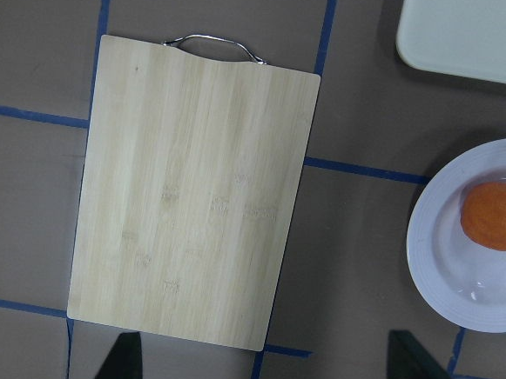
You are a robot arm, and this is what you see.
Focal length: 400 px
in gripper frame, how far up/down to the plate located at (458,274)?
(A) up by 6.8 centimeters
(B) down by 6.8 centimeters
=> B
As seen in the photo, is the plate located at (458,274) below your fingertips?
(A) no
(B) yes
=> A
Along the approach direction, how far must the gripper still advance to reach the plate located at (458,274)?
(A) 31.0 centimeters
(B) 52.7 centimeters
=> A
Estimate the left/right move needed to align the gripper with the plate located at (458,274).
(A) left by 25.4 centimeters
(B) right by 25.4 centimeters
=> B
